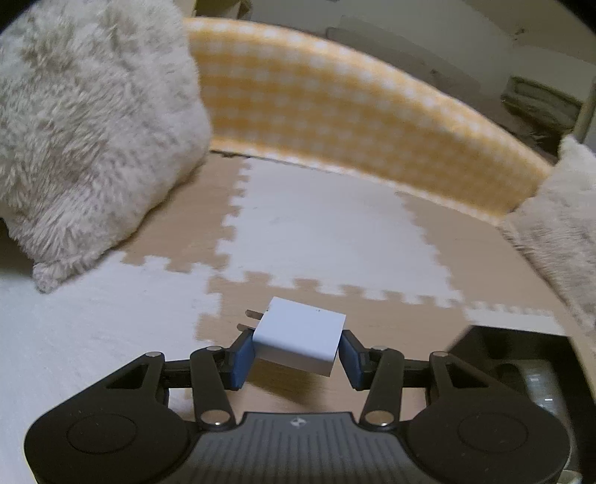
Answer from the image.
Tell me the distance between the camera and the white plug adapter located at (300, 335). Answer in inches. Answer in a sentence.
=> The camera is separated from the white plug adapter located at (300, 335) by 5.3 inches.
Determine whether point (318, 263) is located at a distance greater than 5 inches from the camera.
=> Yes.
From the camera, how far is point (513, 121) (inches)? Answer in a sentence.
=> Looking through the camera, point (513, 121) is about 55.6 inches away.
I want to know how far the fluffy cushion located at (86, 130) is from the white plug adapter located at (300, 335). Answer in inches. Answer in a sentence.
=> A straight line from the fluffy cushion located at (86, 130) to the white plug adapter located at (300, 335) would be 8.8 inches long.
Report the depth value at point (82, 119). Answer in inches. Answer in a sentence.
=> Point (82, 119) sits 5.6 inches from the camera.
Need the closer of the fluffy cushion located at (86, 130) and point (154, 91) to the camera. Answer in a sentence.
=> Between the fluffy cushion located at (86, 130) and point (154, 91), the one more in the foreground is the fluffy cushion located at (86, 130).
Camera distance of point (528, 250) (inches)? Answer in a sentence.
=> From the lens, point (528, 250) is about 18.7 inches away.
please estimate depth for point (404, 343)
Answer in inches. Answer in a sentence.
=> Point (404, 343) sits 9.3 inches from the camera.
